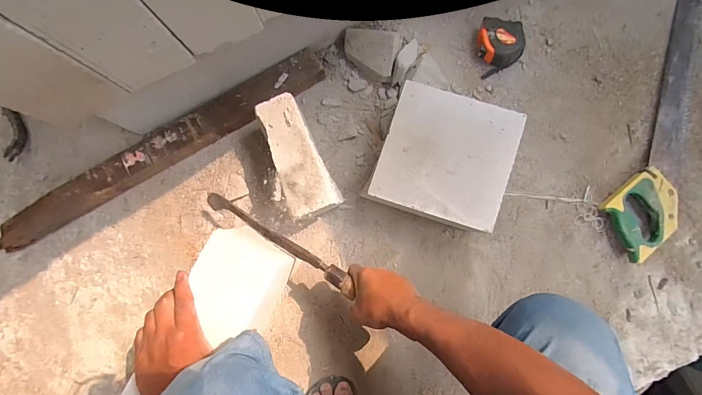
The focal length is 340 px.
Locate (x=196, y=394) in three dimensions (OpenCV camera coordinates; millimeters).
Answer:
(-129, 166, 288)

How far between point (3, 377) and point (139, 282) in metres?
0.303

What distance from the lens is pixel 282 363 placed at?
2.073 ft

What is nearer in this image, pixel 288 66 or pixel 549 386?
pixel 549 386

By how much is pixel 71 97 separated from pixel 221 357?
1.217 ft

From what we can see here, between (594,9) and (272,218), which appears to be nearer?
(272,218)

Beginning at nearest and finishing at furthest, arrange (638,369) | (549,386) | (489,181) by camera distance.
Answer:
(549,386)
(489,181)
(638,369)

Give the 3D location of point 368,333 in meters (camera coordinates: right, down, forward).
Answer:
(0.032, 0.249, 0.628)

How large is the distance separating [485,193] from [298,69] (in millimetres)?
388

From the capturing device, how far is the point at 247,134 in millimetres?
660

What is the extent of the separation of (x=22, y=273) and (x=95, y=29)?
0.591 m

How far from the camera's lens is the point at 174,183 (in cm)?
66.2

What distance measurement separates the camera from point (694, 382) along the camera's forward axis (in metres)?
1.674

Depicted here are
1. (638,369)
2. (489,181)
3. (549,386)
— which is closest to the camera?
(549,386)

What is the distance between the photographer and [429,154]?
0.546 meters

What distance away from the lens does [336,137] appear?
65.0 cm

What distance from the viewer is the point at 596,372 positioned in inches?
14.04

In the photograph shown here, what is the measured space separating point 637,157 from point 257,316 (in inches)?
29.98

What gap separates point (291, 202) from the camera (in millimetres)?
550

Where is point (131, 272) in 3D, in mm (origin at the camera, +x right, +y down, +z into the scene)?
(-418, 143, 652)

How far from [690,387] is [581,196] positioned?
1925 mm

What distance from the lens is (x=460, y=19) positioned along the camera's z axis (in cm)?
66.7

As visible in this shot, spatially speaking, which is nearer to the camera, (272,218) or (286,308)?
(272,218)
